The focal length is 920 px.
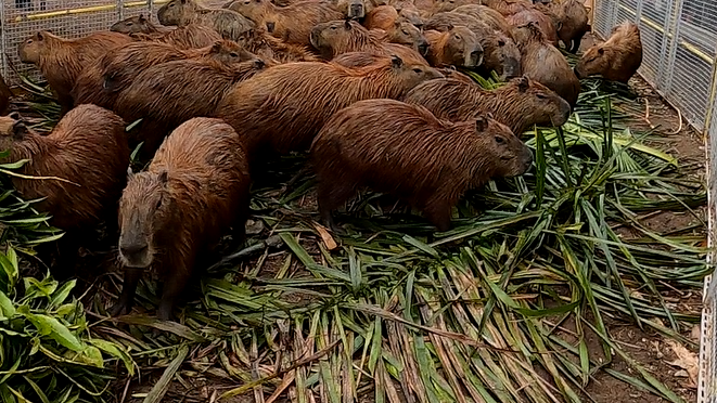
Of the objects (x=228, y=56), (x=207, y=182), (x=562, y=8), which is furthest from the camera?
(x=562, y=8)

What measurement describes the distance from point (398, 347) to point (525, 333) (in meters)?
0.57

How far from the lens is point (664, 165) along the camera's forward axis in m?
6.00

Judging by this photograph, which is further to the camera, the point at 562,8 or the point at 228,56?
the point at 562,8

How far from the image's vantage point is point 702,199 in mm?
5517

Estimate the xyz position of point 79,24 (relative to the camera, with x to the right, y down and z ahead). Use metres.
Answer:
(-2.52, -1.60, 8.12)

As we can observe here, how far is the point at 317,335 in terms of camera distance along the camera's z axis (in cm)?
406

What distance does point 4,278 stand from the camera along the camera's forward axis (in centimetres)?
325

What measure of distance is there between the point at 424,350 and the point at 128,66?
124 inches

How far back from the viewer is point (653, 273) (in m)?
4.61

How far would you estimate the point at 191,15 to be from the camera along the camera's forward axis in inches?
336

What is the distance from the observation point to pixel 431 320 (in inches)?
164

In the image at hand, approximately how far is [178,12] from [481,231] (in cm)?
477

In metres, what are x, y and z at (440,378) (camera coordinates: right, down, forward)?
(0.33, 0.72, 3.79)

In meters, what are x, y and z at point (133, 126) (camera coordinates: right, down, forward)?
(-1.41, -0.47, 5.70)

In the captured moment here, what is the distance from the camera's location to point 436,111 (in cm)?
608

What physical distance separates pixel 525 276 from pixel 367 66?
2.44 metres

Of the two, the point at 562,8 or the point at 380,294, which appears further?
the point at 562,8

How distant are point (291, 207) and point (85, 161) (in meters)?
1.31

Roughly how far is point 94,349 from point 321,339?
1061 millimetres

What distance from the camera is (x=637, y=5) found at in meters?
9.15

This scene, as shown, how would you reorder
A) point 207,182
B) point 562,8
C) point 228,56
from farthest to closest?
point 562,8, point 228,56, point 207,182

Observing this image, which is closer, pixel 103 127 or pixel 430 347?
pixel 430 347
